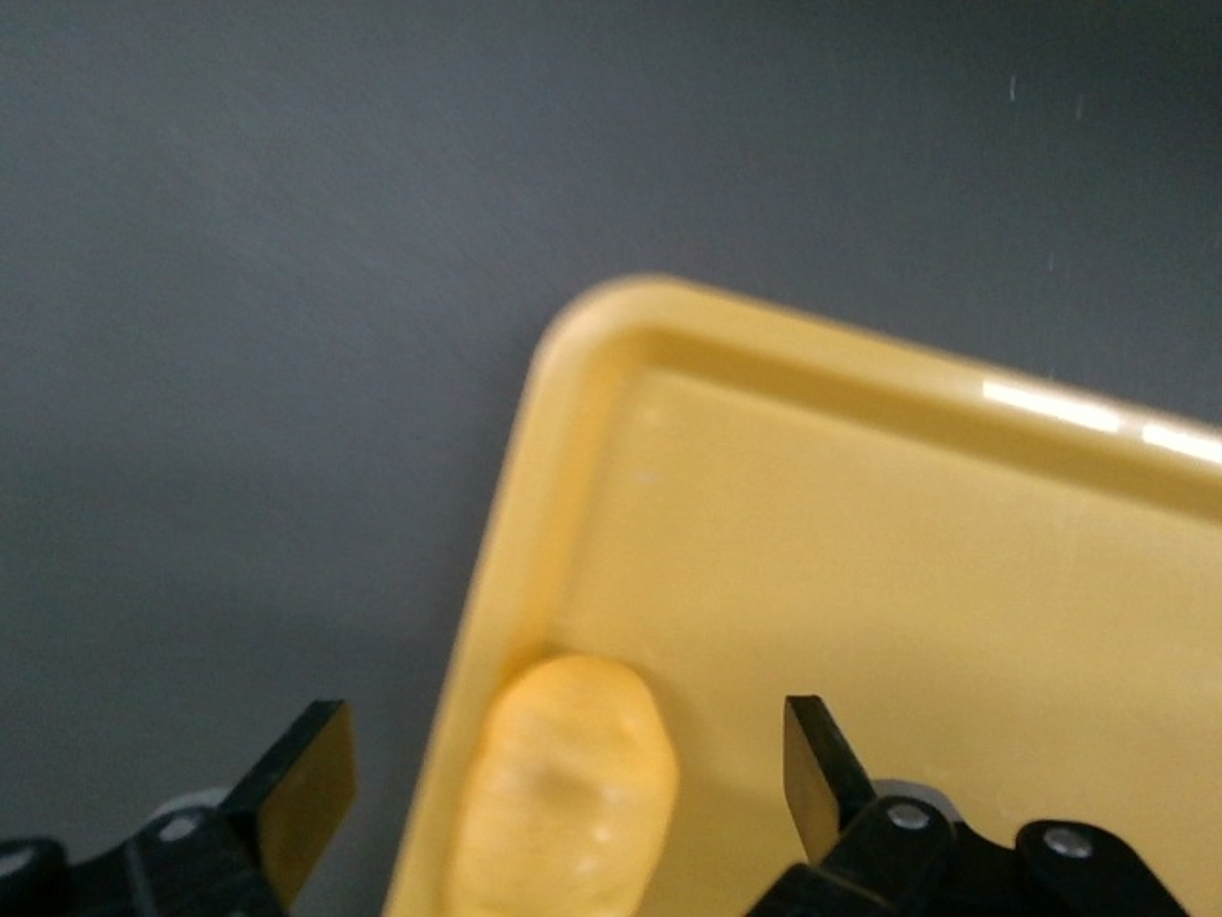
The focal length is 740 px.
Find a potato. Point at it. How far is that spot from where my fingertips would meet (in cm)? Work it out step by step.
Where the fingertips would meet: pixel (570, 746), depth ≈ 16.4 cm
Potato: pixel (568, 793), depth ≈ 21.2 cm
Forward = object depth − fingertip depth = 21.2 − 16.4 = 4.8 cm
Right of the fingertips ≈ -0.4 cm
Down from the fingertips ≈ 3.2 cm
Straight-line distance = √(forward² + right² + down²) = √(4.8² + (-0.4)² + 3.2²) = 5.8 cm
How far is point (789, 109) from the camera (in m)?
0.258
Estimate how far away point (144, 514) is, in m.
0.269
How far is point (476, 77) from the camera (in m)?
0.262
